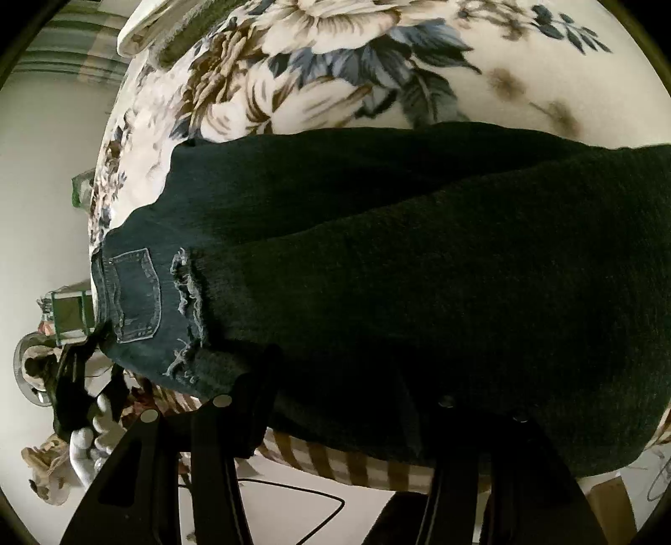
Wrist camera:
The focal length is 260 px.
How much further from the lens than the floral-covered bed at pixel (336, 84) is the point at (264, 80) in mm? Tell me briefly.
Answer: 27 mm farther.
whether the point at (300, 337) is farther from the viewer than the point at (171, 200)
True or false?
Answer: false
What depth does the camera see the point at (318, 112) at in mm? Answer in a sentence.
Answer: It's roughly 144 mm from the lens.
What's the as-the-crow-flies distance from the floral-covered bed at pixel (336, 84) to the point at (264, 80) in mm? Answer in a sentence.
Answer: They're about 76 mm apart.
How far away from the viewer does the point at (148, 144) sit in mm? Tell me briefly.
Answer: Looks like 267 mm.
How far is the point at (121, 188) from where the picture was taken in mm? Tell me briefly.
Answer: 319 mm from the camera.
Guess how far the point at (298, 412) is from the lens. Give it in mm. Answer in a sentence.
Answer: I'd say 129 mm.
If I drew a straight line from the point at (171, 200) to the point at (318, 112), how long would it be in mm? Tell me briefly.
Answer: Roughly 150 mm in a straight line.
